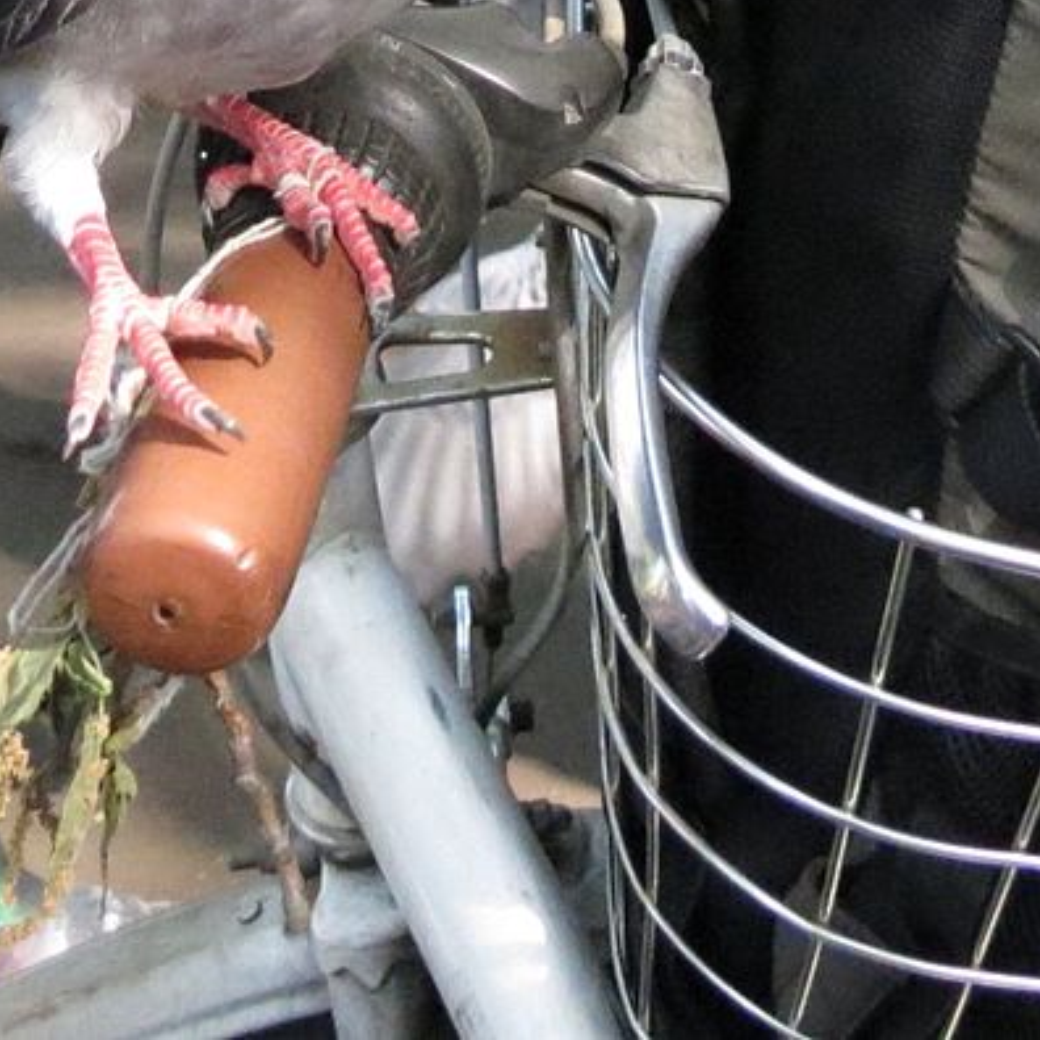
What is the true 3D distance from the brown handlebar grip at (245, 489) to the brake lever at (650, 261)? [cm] 10.0
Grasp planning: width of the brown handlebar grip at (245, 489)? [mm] 31
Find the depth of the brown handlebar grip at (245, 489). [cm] 62.2
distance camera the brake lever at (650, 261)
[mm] 685
